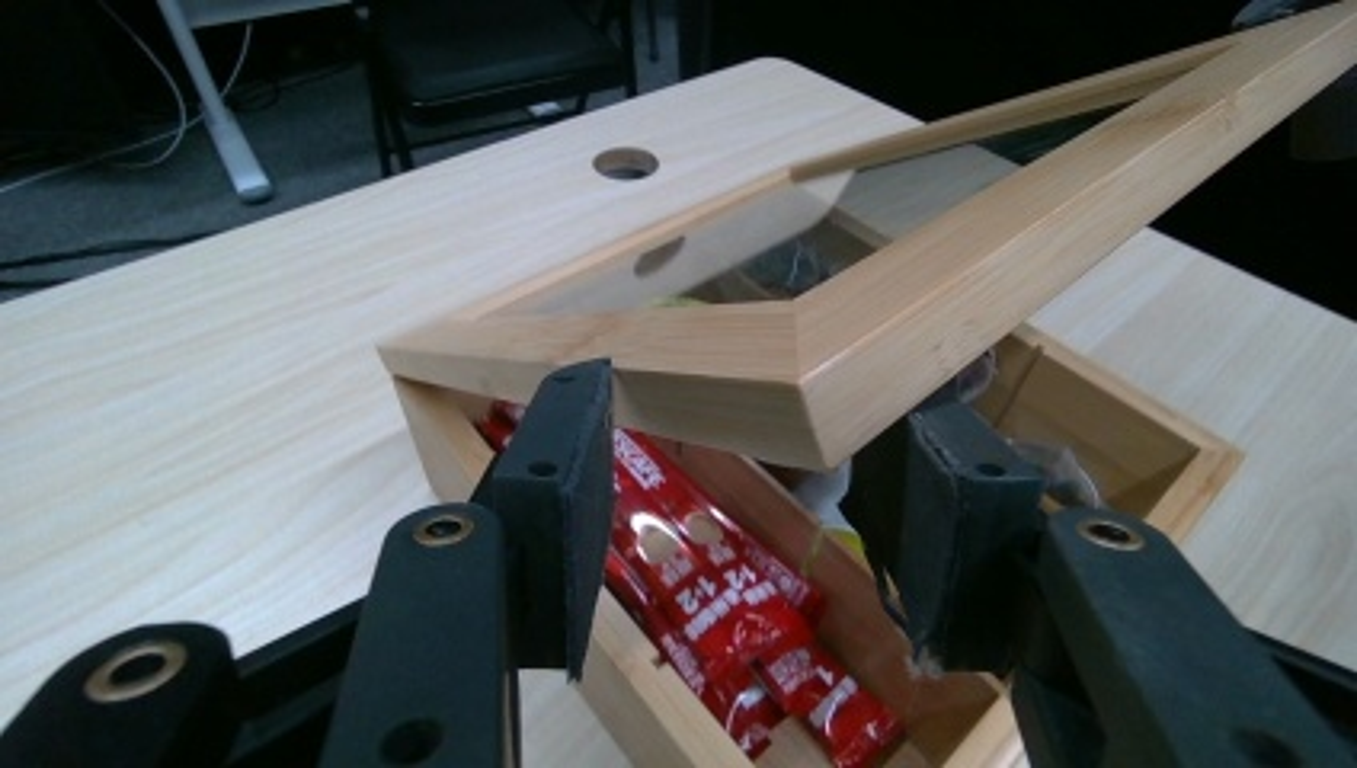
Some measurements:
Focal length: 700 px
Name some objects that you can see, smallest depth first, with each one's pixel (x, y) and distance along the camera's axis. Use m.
- red stick packet: [731, 612], 0.222 m
- red stick packet: [849, 724], 0.236 m
- red stick packet: [673, 494], 0.259 m
- wooden box: [1144, 459], 0.277 m
- red stick packet: [497, 430], 0.284 m

